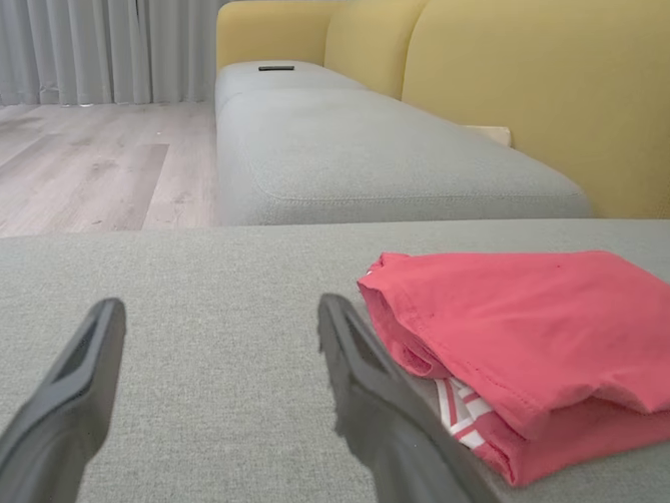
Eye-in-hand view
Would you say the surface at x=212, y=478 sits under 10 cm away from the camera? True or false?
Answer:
false
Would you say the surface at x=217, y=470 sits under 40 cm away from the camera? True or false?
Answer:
true
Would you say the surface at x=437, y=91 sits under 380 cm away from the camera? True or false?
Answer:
true
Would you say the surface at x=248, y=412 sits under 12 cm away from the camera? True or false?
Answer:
false
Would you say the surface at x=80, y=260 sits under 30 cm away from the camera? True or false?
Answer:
false
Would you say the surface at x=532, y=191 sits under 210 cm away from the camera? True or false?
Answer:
true
